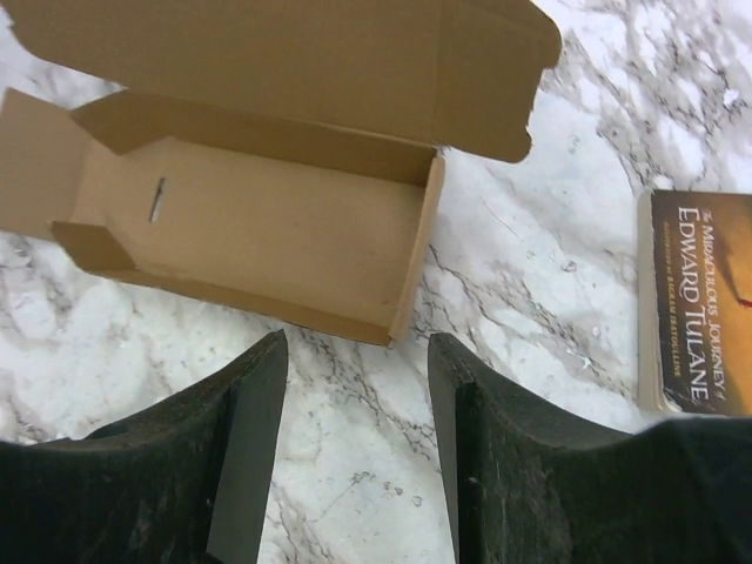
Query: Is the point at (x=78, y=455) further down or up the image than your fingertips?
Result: down
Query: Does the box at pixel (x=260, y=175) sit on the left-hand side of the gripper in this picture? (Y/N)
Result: Y
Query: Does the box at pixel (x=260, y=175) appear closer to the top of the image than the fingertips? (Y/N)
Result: Y
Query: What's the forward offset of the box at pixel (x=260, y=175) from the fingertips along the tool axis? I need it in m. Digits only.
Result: 0.158
